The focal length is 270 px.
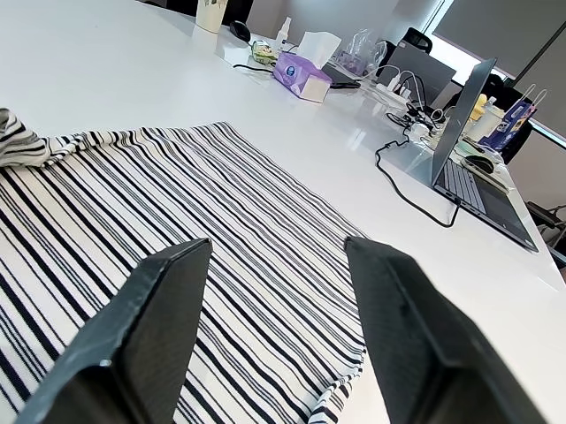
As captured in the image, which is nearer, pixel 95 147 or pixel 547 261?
pixel 95 147

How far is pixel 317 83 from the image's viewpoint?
0.67 metres

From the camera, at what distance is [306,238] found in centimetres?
28.9

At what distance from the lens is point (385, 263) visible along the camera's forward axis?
73 millimetres

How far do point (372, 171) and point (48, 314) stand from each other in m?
0.49

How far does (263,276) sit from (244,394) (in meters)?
0.09

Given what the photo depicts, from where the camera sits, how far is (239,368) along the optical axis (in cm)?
16.9

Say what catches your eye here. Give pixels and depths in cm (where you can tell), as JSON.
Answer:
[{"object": "laptop", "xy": [463, 188], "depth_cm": 63.1}, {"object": "long white table", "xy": [107, 53]}]

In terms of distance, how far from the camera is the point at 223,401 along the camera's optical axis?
0.503 ft

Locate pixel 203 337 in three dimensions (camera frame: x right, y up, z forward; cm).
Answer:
(-5.0, -7.0, 17.3)

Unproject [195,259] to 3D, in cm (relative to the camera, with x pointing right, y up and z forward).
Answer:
(-2.8, -1.0, 8.7)

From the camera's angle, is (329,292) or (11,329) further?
(329,292)

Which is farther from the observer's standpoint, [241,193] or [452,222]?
[452,222]

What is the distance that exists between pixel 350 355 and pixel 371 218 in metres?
0.22

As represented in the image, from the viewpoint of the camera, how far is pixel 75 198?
0.681ft

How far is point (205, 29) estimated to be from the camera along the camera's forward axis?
0.76m

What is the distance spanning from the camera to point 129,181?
0.24 meters

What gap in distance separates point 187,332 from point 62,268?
0.14m
